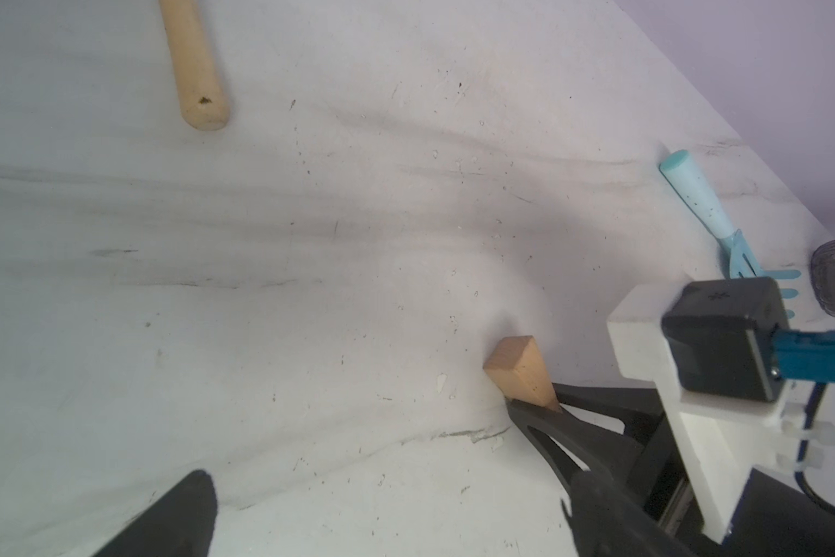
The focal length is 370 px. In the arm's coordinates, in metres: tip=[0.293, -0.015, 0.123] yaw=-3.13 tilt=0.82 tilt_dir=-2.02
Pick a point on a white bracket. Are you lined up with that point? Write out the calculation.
White bracket: pixel (675, 421)
Spot straight below the gripper: (307, 437)
Error right in the picture ≈ 0.120 m
Error up in the picture ≈ 0.012 m
Picture right, in the arm's axes = (cos(yaw), sin(yaw)) = (cos(-3.13), sin(-3.13)) = (-1.000, -0.012)
Picture up, in the arm's axes = (-sin(yaw), cos(yaw)) = (0.012, -1.000)
Move = error right × picture right + error up × picture up = 0.120 × (-1.000, -0.012) + 0.012 × (0.012, -1.000) = (-0.120, -0.013) m
Target = tip + move = (0.293, -0.015) + (-0.120, -0.013) = (0.173, -0.028) m
Distance to move = √((-0.120)² + (-0.013)²) = 0.121 m
Lined up (within 0.02 m)? 0.121 ≥ 0.02, so no
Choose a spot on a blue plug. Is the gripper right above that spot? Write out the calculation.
Blue plug: pixel (816, 360)
Spot straight below the gripper: (307, 437)
Error right in the picture ≈ 0.129 m
Error up in the picture ≈ 0.032 m
Picture right, in the arm's axes = (cos(yaw), sin(yaw)) = (cos(-3.13), sin(-3.13)) = (-1.000, -0.012)
Picture up, in the arm's axes = (-sin(yaw), cos(yaw)) = (0.012, -1.000)
Move = error right × picture right + error up × picture up = 0.129 × (-1.000, -0.012) + 0.032 × (0.012, -1.000) = (-0.129, -0.034) m
Target = tip + move = (0.293, -0.015) + (-0.129, -0.034) = (0.164, -0.049) m
Distance to move = √((-0.129)² + (-0.034)²) = 0.133 m
Lined up (within 0.02 m)? 0.133 ≥ 0.02, so no
